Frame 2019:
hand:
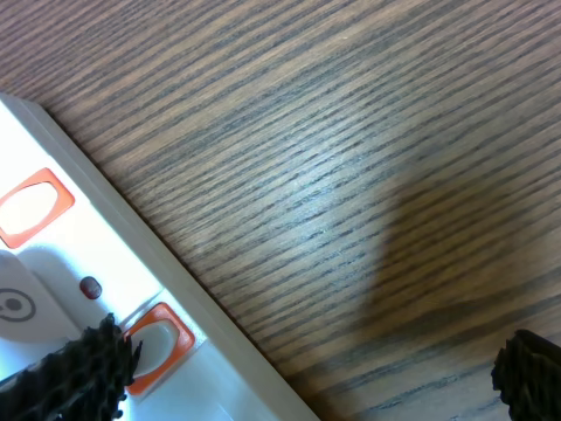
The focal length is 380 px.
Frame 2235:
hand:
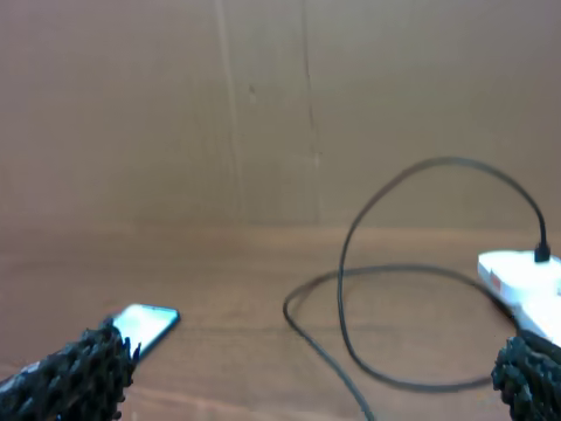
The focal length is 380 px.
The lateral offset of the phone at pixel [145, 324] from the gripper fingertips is 0.204 m to the left.
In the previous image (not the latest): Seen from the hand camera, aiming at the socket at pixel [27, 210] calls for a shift up.
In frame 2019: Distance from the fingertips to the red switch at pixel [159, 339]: 0.046 m.
